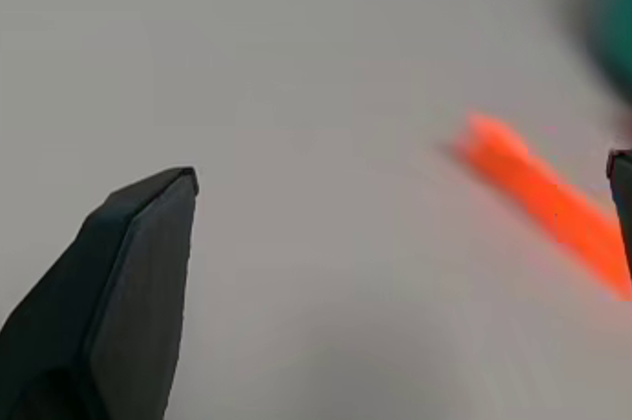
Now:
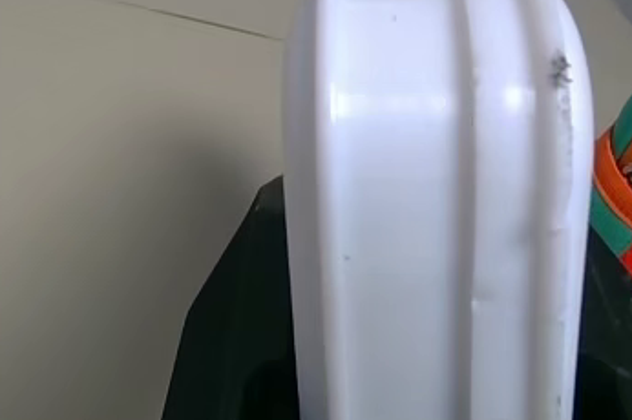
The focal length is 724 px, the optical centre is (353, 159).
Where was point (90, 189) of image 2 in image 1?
out of view
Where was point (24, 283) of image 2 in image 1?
[129, 39]
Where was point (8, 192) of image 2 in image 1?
out of view
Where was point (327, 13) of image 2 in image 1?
moved
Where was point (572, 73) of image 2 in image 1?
moved
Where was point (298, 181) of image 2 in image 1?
moved
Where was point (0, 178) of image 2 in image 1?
out of view
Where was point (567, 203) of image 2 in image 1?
moved
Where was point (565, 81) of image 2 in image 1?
moved
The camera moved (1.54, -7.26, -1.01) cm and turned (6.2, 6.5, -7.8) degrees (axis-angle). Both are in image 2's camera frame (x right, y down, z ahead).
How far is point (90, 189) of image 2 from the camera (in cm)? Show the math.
Match in image 1: out of view, so can't triangulate
Depth by eye ≈ 30.4 cm
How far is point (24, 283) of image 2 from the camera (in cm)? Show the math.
Match in image 1: (129, 39)
Lens distortion: small
With the camera's turn undone = (129, 39) rotated by (-6.2, -6.5, 7.8) degrees = (53, 79)
Disparity in y = 79 − 283 = -204 px
Pixels from centre = 79 − 159 = -80 px
Depth = (focal length × move down − pixels from centre × move ahead) ÷ disparity = (724 × (-7.26) − (-80) × (-1.01)) ÷ (-204) = (-5256.24 − 80.8) ÷ (-204) = -5337.04 ÷ (-204) = 26.2 cm
